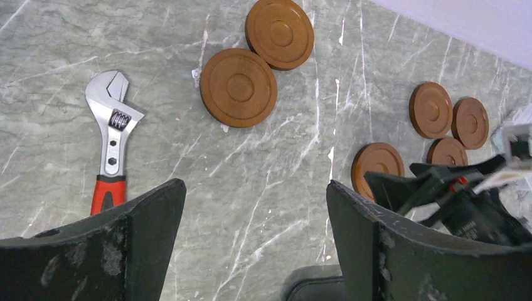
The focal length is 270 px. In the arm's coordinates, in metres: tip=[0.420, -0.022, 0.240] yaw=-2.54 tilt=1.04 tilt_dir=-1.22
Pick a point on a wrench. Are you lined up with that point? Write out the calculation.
Wrench: pixel (118, 117)
Spot straight below the gripper: (193, 181)
Gap right in the image ≈ -0.091 m
Gap up in the image ≈ 0.073 m
Image right, in the arm's axes = (cos(yaw), sin(yaw)) = (cos(-2.54), sin(-2.54)) = (-0.824, -0.566)
Image up, in the arm's axes = (-sin(yaw), cos(yaw)) = (0.566, -0.824)
Move = gap right × image right + gap up × image up = -0.091 × (-0.824, -0.566) + 0.073 × (0.566, -0.824) = (0.116, -0.009) m
Goal = tip + move = (0.420, -0.022) + (0.116, -0.009) = (0.536, -0.031) m
Distance to move = √(0.116² + (-0.009)²) = 0.116 m
Lined up (within 0.02 m)? 0.116 ≥ 0.02, so no
